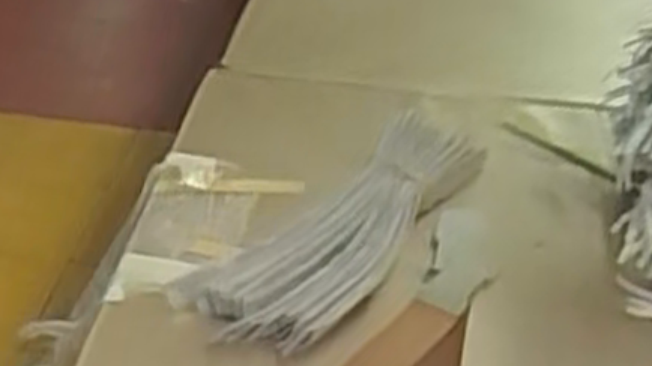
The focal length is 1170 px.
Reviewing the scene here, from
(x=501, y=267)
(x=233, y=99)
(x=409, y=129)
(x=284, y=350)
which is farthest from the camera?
(x=233, y=99)

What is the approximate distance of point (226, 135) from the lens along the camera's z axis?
79.3 cm

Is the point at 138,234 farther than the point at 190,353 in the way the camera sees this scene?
Yes

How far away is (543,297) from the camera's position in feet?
1.932

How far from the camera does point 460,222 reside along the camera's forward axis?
0.640 metres

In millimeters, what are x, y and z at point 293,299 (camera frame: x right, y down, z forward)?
(-15, 55, 548)

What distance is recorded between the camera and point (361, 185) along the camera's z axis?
62.0cm

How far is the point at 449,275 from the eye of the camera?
0.594 metres

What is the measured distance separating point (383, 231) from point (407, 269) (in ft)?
0.091

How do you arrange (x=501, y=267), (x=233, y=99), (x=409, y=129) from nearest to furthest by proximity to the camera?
(x=501, y=267), (x=409, y=129), (x=233, y=99)

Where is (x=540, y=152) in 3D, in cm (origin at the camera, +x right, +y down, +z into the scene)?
(12.5, -1.8, 69.9)

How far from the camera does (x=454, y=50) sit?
1.167 meters

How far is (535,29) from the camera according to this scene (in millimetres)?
1187

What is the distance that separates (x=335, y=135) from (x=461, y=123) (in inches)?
4.43

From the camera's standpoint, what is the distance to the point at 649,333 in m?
0.563

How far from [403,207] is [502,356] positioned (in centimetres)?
10.6

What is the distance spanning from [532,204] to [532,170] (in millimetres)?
34

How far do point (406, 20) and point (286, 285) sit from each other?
0.589 meters

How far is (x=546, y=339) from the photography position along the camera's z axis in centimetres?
56.1

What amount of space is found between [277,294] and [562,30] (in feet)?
2.398

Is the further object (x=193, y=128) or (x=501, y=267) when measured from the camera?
(x=193, y=128)

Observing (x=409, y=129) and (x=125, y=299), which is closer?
(x=125, y=299)

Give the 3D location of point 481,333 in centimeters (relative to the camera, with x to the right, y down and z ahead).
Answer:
(7.3, 7.2, 56.5)
